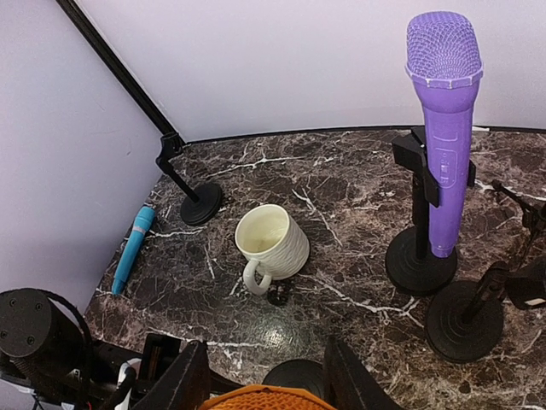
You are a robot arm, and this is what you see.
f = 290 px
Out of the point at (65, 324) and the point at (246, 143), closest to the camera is the point at (65, 324).
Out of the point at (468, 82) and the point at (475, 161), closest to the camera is the point at (468, 82).
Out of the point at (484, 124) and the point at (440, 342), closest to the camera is the point at (440, 342).
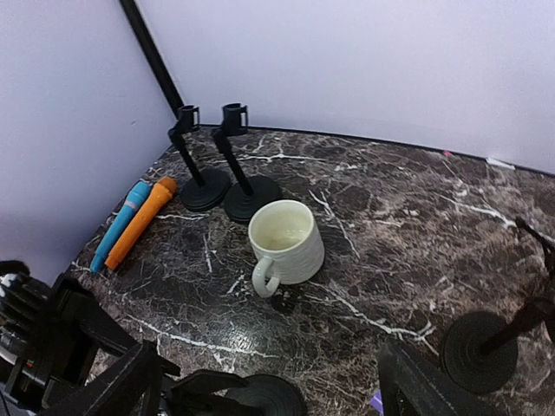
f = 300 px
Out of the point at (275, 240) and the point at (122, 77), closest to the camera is the point at (275, 240).
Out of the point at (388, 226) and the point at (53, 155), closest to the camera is the point at (388, 226).
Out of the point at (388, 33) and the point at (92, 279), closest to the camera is the point at (388, 33).
